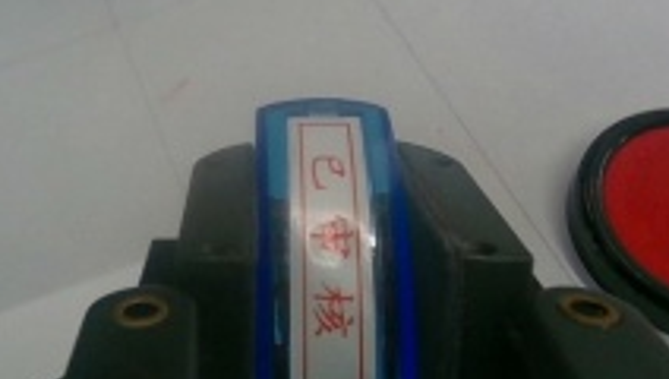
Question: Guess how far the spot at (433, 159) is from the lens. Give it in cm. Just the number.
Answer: 9.9

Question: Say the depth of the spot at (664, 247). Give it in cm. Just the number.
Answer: 19.4

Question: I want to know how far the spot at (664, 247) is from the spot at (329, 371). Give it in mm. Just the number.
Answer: 143

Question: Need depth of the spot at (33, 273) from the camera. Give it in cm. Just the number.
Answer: 20.3

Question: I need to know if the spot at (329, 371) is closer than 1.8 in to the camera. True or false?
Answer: false

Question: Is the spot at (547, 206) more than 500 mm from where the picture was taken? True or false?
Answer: false

